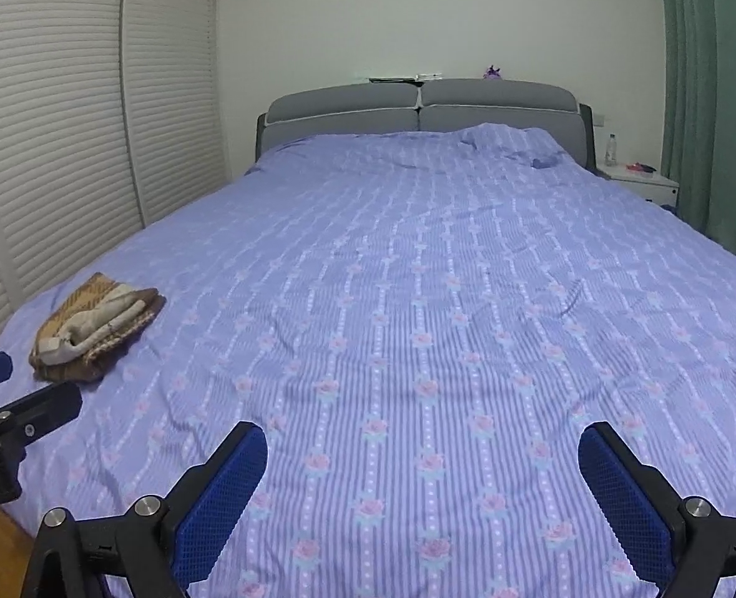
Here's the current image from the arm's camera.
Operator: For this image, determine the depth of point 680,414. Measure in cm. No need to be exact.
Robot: The depth of point 680,414 is 29 centimeters.
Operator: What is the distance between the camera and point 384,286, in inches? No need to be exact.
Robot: In this image, the depth of point 384,286 is roughly 23 inches.
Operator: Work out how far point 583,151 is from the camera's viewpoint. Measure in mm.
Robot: In camera coordinates, point 583,151 has a depth of 1717 millimeters.
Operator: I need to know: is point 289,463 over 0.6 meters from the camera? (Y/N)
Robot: N.
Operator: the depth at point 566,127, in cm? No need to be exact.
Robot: The camera sees point 566,127 at a depth of 170 centimeters.
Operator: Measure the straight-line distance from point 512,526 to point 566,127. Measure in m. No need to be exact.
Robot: Point 512,526 and point 566,127 are 2.04 meters apart.
